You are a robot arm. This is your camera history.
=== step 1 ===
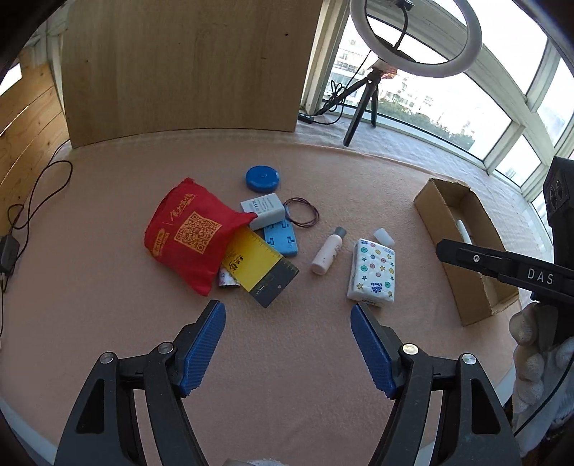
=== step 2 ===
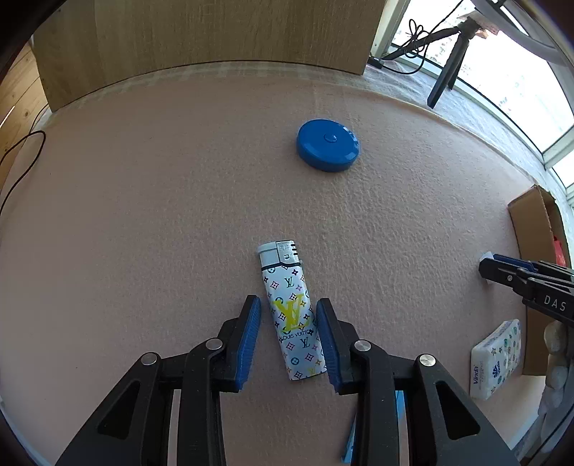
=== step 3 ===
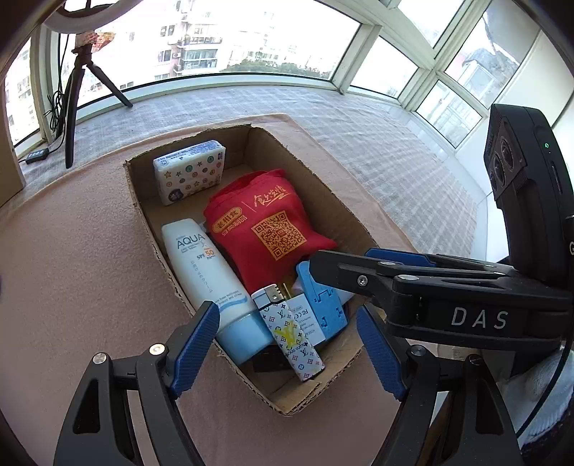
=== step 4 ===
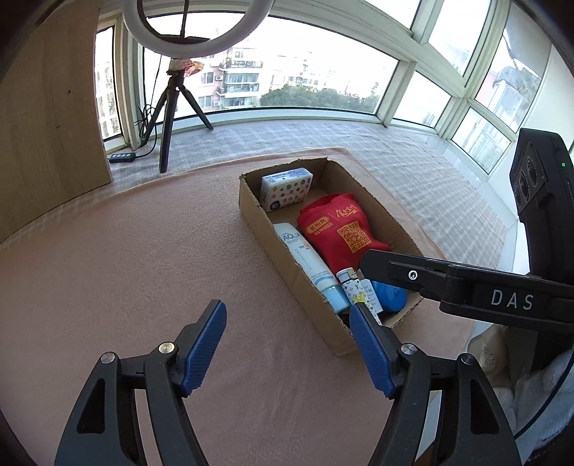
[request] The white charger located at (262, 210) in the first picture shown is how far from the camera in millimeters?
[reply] 256 mm
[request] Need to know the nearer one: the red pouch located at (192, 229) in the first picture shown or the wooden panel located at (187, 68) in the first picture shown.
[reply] The red pouch
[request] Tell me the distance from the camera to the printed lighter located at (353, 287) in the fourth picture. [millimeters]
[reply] 238 mm
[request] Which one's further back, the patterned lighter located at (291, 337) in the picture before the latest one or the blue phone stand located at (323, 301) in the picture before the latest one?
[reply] The blue phone stand
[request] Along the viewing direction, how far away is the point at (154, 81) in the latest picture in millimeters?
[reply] 314 mm
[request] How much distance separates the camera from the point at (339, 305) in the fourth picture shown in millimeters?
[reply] 227 mm
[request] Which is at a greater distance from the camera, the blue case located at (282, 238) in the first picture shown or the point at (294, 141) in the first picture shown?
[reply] The point at (294, 141) in the first picture shown
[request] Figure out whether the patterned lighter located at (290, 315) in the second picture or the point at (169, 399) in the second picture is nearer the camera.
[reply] The point at (169, 399) in the second picture
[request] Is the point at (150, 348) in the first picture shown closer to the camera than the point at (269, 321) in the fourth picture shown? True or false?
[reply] True
